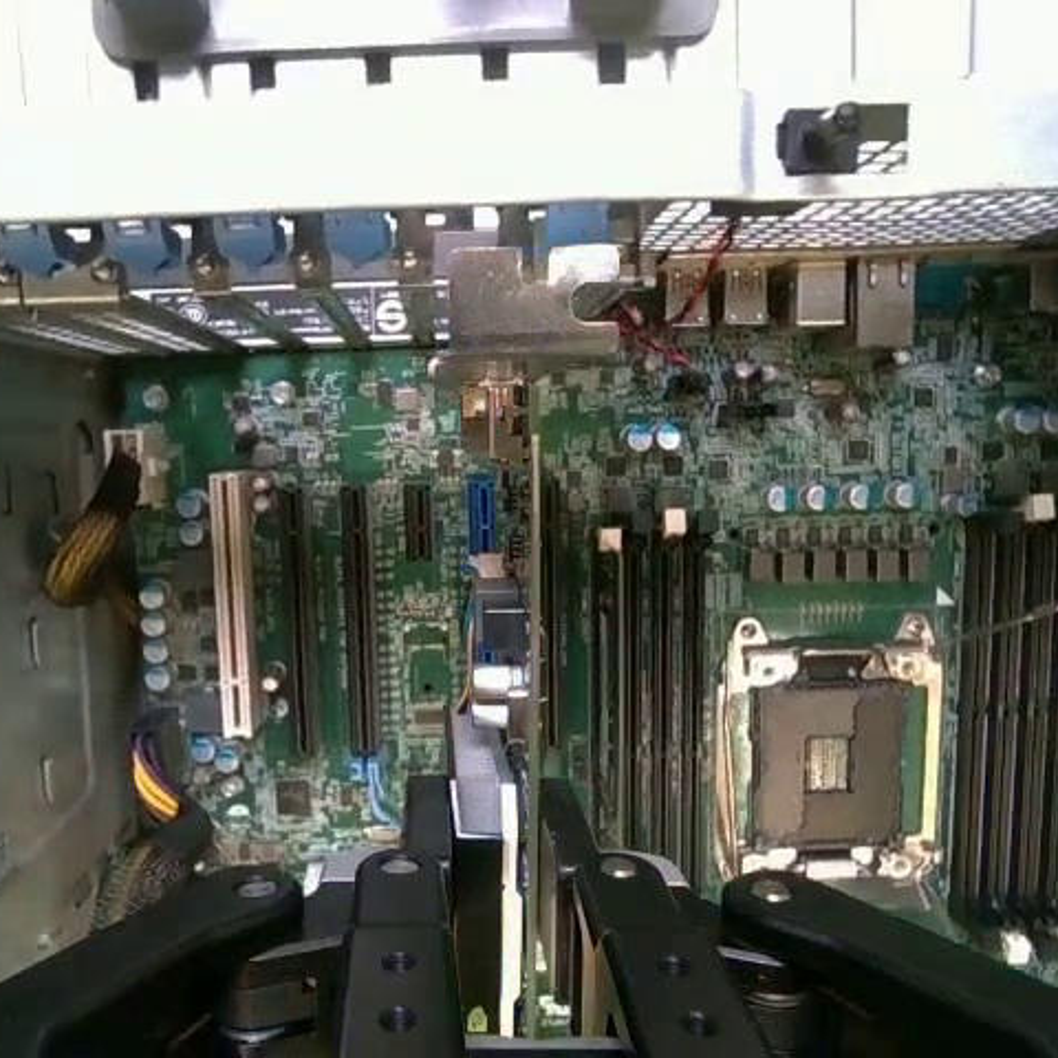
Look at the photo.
Input: Dragging the bare CPU socket to the right in the image: toward the centre or away from the centre?
Output: away from the centre
Input: Hooking the bare CPU socket and towing it rightward across the picture would take it which way, away from the centre or toward the centre?
Output: away from the centre
Input: If a lamp at the camera lit two equally pale objects, which would get more light, the gpu or the bare CPU socket?
Output: the gpu
Input: If the lens is focused on the gpu, should I tell the photographer to turn the focus nearer or farther to sharpen the bare CPU socket?
Output: farther
